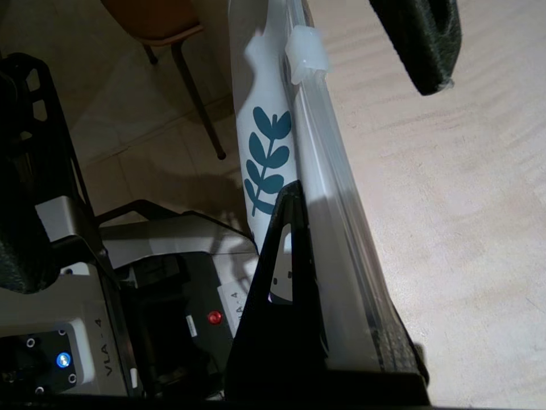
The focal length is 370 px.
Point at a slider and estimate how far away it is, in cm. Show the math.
Location: (305, 54)
Endpoints: (300, 25), (311, 77)
Span in the image = sqrt((311 - 300)**2 + (77 - 25)**2) = 53 px
Actual span ~ 1.2 cm
Depth = focal length * actual span / span in the image = 370 * 1.2 / 53 = 8.4 cm
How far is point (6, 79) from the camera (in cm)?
45.8
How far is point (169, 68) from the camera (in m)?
1.153
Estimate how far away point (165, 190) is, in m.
1.047
